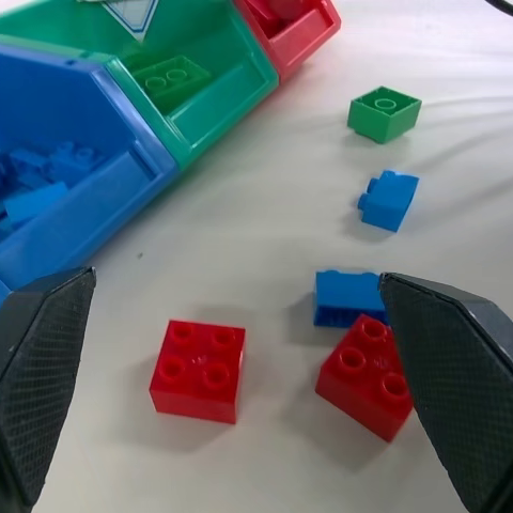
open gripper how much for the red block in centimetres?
~3.1 cm

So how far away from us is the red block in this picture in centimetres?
~15.4 cm

